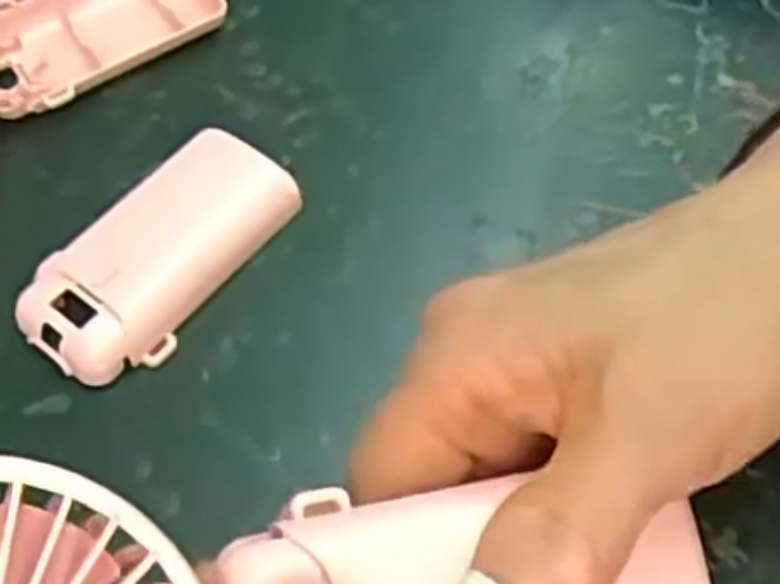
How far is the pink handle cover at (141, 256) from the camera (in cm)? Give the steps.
Endpoints: (251, 145), (56, 364)
True size ≈ 9.3 cm
Size in the image = sqrt((251 - 56)^2 + (364 - 145)^2) = 293 px
Focal length ≈ 1110 px
Depth = focal length * true size / size in the image = 1110 * 9.3 / 293 = 35.2 cm
